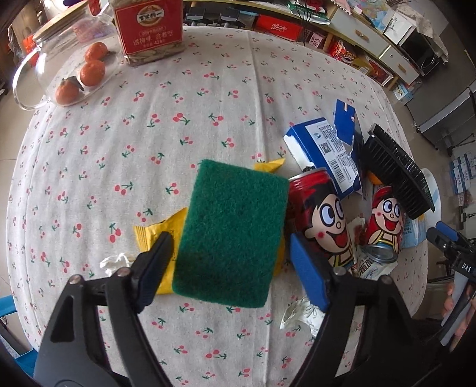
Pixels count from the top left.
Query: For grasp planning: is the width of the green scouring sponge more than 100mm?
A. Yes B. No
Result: B
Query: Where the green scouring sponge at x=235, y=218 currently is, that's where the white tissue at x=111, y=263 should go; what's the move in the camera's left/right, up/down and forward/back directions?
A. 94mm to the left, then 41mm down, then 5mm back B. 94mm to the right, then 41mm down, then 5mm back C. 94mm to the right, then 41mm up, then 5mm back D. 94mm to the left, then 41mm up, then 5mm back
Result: C
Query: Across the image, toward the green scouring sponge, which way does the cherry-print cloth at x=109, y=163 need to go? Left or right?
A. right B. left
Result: A
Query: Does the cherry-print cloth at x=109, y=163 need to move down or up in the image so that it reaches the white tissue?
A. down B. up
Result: A
